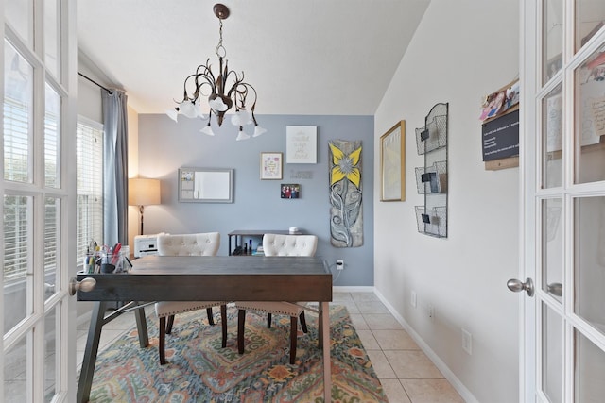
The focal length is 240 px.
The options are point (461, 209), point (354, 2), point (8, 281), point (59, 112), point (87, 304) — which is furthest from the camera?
point (87, 304)

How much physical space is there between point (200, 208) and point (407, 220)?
2.67m

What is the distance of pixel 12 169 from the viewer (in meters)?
0.58

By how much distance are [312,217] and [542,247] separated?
2693 mm

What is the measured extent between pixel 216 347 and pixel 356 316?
1.43 meters

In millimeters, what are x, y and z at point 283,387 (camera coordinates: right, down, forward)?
(-127, 1219, 1581)

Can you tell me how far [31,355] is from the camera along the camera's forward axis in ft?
2.08

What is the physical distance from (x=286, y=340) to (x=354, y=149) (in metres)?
2.47

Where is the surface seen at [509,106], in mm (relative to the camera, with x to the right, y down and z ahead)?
(971, -449, 1135)

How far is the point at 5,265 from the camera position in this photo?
56 cm

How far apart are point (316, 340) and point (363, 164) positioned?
7.42 ft

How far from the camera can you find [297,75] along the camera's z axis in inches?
106

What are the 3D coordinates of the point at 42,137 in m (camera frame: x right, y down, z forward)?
(-0.72, -0.18, 0.67)

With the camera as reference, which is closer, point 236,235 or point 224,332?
point 224,332

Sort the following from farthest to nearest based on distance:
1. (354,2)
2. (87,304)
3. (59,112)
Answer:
1. (87,304)
2. (354,2)
3. (59,112)

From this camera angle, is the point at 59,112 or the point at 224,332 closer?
the point at 59,112

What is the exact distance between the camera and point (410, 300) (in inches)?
87.3

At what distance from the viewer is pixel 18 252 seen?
0.60 metres

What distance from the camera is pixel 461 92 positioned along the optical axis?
151 centimetres

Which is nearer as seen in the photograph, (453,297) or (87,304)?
(453,297)

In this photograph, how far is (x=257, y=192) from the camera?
11.2ft

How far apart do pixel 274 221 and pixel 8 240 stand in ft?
9.37

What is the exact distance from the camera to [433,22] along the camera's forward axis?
1.83m
